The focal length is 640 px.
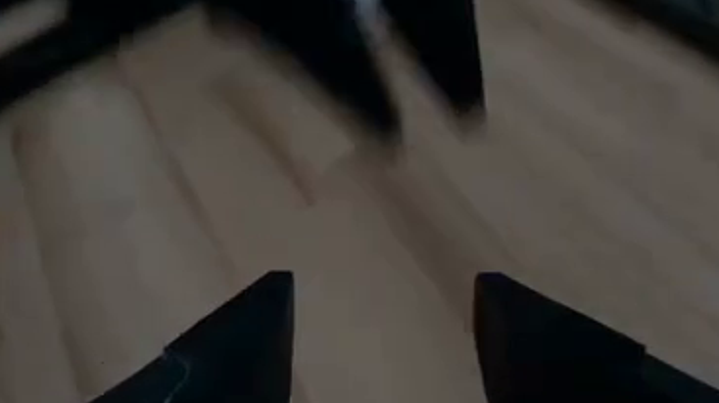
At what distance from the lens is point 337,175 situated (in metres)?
0.503

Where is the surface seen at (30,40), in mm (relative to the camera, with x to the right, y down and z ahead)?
(-371, -182, 693)

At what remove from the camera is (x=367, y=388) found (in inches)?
15.64

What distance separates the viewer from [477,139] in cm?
49.4

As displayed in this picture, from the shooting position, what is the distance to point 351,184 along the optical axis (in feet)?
1.622

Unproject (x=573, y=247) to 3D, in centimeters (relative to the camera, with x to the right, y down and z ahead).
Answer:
(13.8, 3.0, 42.3)

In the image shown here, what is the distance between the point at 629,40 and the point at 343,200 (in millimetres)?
266

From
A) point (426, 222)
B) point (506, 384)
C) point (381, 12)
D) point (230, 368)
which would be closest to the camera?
point (230, 368)

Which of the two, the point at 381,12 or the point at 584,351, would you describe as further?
the point at 381,12

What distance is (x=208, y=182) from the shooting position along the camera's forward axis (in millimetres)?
530

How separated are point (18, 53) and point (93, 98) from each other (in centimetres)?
12.8

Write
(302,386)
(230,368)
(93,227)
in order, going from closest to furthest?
(230,368) < (302,386) < (93,227)

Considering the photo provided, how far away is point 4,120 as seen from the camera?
2.125 ft

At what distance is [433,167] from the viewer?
1.600ft

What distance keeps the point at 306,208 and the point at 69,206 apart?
0.733 feet

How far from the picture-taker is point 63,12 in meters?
0.713

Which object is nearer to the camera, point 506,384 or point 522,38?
point 506,384

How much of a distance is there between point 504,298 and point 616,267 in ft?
1.135

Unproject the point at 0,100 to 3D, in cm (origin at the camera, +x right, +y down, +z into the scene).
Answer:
(-38.3, -10.8, 65.7)

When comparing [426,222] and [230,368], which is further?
[426,222]

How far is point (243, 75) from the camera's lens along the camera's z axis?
60.1 cm

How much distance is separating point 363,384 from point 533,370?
13.00 inches

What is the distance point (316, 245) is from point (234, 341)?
0.392 m
